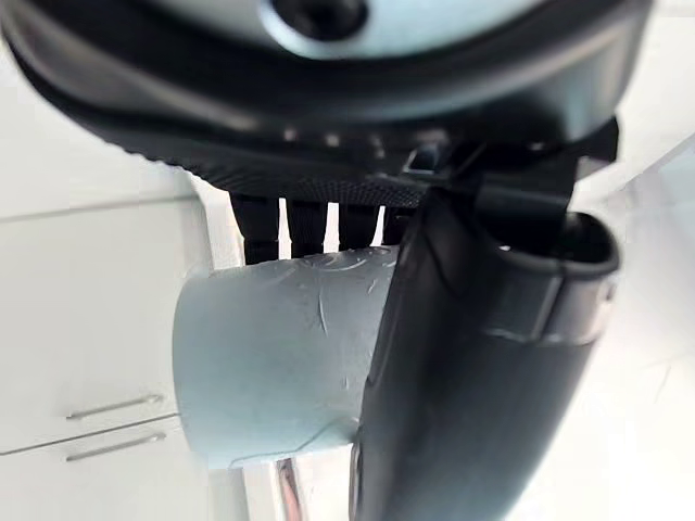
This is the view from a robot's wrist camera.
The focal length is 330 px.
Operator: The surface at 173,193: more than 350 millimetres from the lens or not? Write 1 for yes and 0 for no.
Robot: 1
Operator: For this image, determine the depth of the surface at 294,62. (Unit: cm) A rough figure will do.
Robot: Somewhere near 4 centimetres.
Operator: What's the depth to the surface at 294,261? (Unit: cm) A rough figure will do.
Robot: Depth: 11 centimetres.
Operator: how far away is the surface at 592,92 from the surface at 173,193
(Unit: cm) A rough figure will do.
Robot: About 78 centimetres, straight-line.
